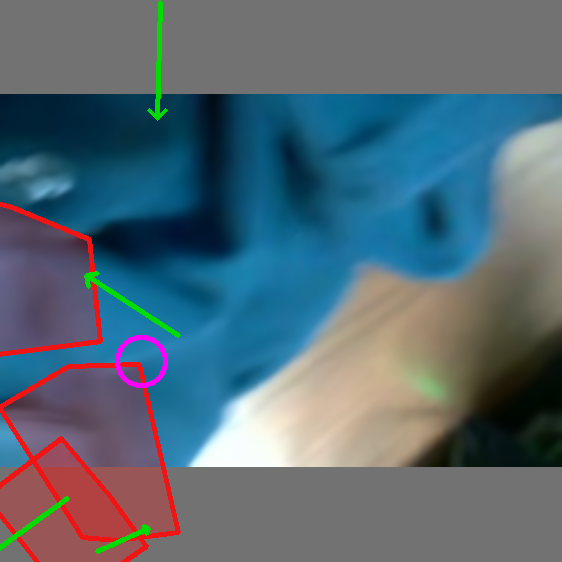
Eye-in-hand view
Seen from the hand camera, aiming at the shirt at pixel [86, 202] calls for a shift up.
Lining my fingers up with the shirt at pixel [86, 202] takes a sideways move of 2.7 cm to the left.
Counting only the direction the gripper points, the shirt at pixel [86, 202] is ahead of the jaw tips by 4.8 cm.
